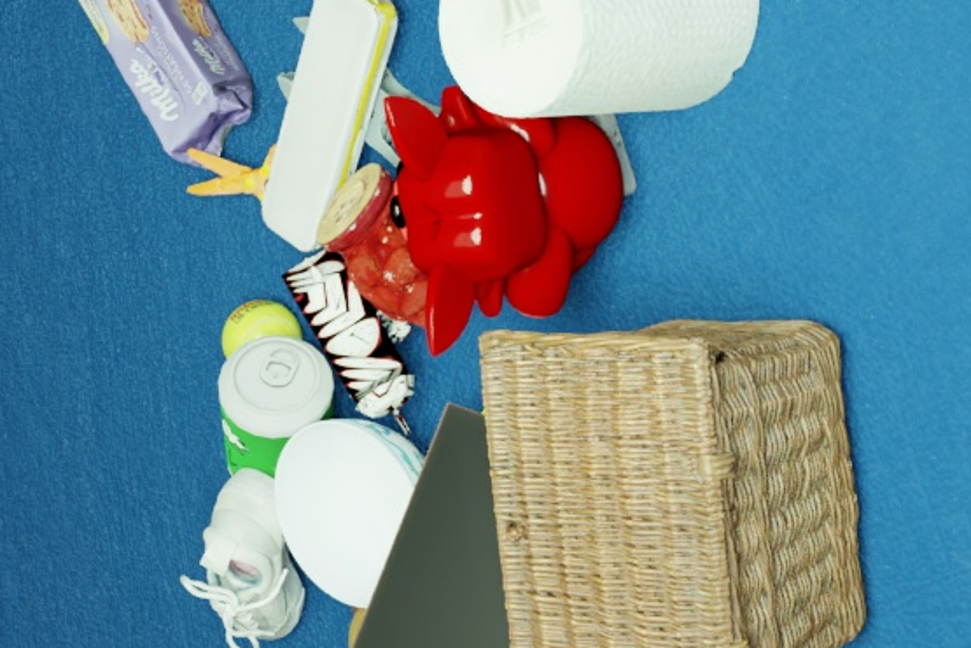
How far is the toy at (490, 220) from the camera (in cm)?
100.1
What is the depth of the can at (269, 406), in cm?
126.7
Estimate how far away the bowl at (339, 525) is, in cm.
120.6
